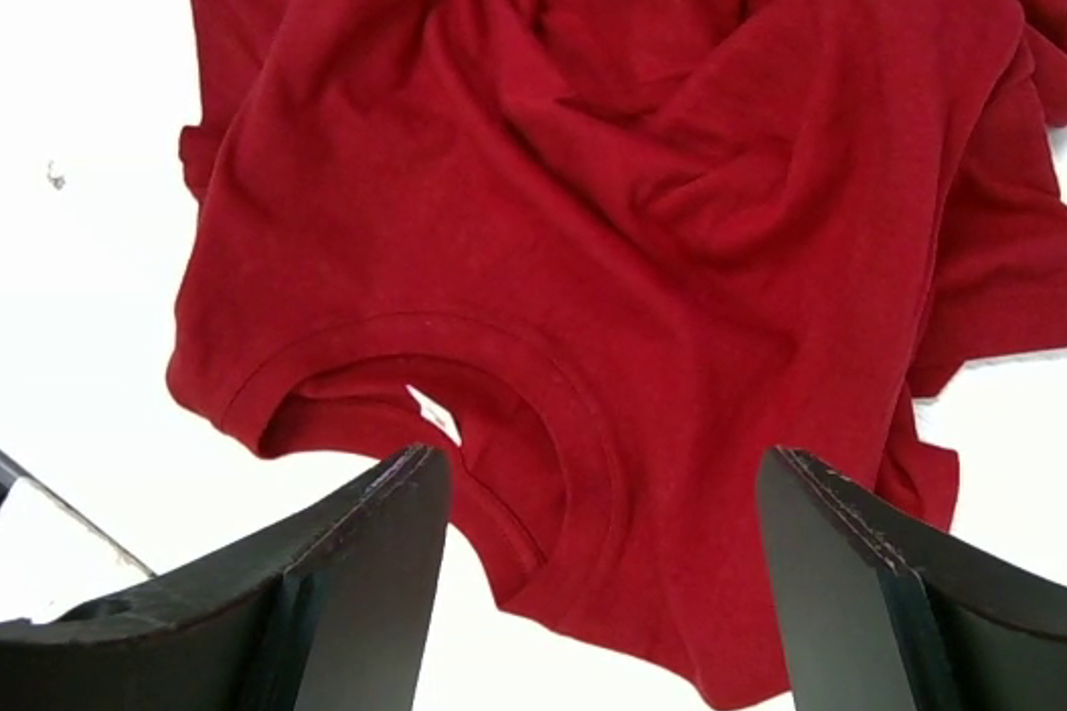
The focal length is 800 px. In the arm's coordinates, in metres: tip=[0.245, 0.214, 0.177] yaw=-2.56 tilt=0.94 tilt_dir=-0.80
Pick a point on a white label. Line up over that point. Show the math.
White label: at (430, 408)
Going straight down, the gripper lands at: (709, 432)
Gap right in the image ≈ -0.123 m
Gap up in the image ≈ 0.009 m
Image right, in the arm's axes = (cos(yaw), sin(yaw)) = (cos(-2.56), sin(-2.56)) = (-0.836, -0.549)
Image up, in the arm's axes = (-sin(yaw), cos(yaw)) = (0.549, -0.836)
Move = gap right × image right + gap up × image up = -0.123 × (-0.836, -0.549) + 0.009 × (0.549, -0.836) = (0.108, 0.060) m
New position = tip + move = (0.245, 0.214) + (0.108, 0.060) = (0.353, 0.274) m
Length of the move = √(0.108² + 0.060²) = 0.124 m
Lined up already (within 0.02 m)? 0.124 ≥ 0.02, so no
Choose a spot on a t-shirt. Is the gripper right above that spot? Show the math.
T-shirt: at (644, 175)
Going straight down, the gripper lands at: (709, 432)
Gap right in the image ≈ -0.021 m
Gap up in the image ≈ 0.097 m
Image right, in the arm's axes = (cos(yaw), sin(yaw)) = (cos(-2.56), sin(-2.56)) = (-0.836, -0.549)
Image up, in the arm's axes = (-sin(yaw), cos(yaw)) = (0.549, -0.836)
Move = gap right × image right + gap up × image up = -0.021 × (-0.836, -0.549) + 0.097 × (0.549, -0.836) = (0.071, -0.070) m
New position = tip + move = (0.245, 0.214) + (0.071, -0.070) = (0.316, 0.144) m
Length of the move = √(0.071² + (-0.070)²) = 0.100 m
Lined up (within 0.02 m)? 0.100 ≥ 0.02, so no
